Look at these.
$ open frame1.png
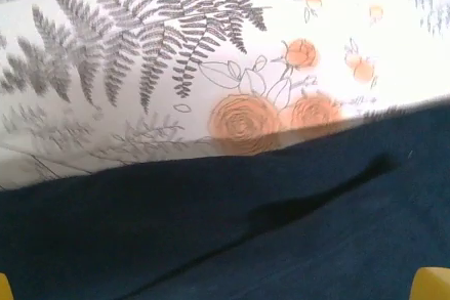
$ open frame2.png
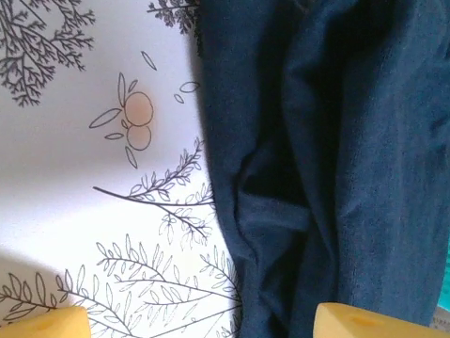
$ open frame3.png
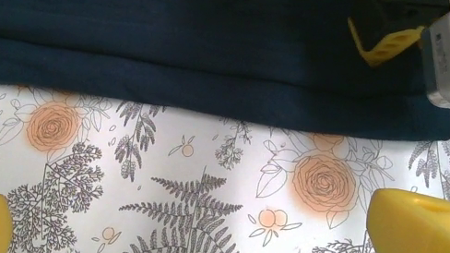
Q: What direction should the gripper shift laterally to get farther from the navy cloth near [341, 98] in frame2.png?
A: left
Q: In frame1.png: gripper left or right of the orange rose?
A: left
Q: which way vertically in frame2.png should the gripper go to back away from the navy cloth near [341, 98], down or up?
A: down
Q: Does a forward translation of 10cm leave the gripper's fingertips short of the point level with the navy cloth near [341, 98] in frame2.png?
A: no
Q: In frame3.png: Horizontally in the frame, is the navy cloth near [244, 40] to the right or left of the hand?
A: right
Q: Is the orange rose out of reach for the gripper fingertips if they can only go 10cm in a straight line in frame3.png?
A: yes
